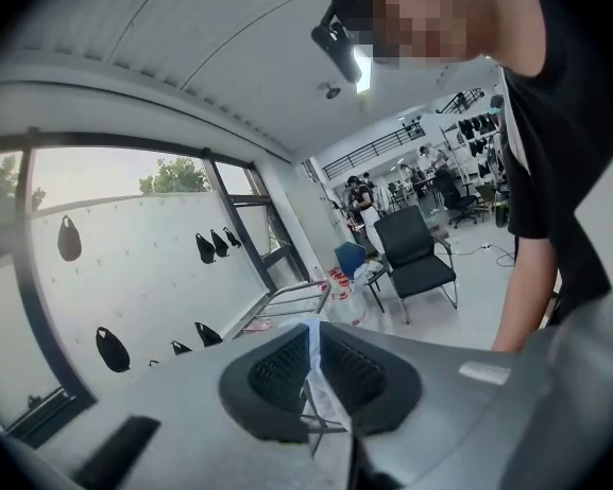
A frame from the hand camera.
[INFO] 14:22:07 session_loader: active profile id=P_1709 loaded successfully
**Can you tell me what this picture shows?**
A wide-angle view of a bright indoor workspace with a gripper's dark jaws over a grey surface, a person in a black top close by on the right, and chairs and other people in the background.

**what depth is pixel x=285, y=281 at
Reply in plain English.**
Looks like 225cm.

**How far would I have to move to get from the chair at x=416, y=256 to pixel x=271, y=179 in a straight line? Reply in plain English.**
About 217cm, straight-line.

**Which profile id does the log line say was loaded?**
The log line says profile id P_1709 was loaded.

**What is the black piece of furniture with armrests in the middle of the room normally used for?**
Sitting on.

